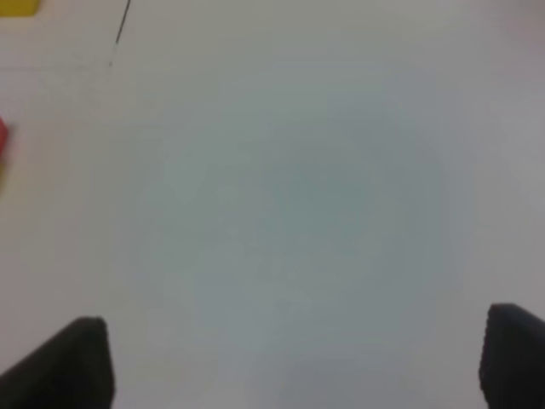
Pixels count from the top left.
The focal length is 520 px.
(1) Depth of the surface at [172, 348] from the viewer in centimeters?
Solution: approximately 35.9 cm
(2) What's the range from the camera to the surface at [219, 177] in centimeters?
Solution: approximately 44.7 cm
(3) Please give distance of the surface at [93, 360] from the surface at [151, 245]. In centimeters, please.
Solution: approximately 30.3 cm
